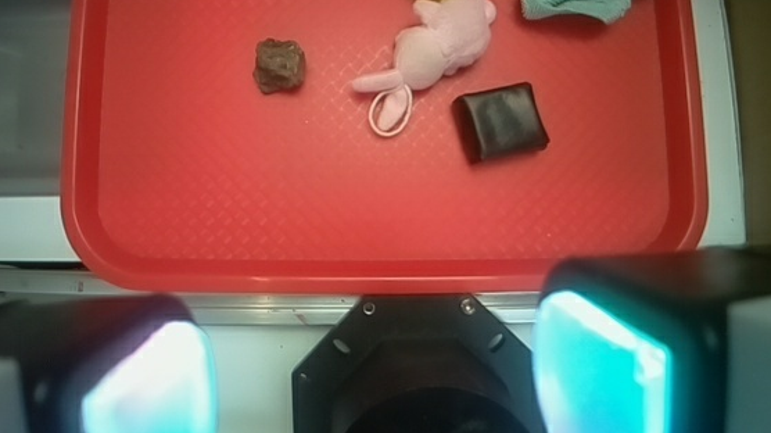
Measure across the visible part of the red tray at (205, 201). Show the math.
Physical size ≈ 40.7 cm
Edges: (70, 65), (695, 65)
Size in pixels = 695 - 70 = 625 px
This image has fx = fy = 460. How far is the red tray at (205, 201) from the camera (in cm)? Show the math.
Distance = focal length × physical size / size in pixels = 460 × 40.7 / 625 = 30.0 cm
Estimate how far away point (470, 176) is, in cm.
29.4
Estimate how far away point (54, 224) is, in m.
0.30
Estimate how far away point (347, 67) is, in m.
0.30
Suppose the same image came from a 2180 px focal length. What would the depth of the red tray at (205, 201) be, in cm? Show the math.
Distance = focal length × physical size / size in pixels = 2180 × 40.7 / 625 = 142.0 cm
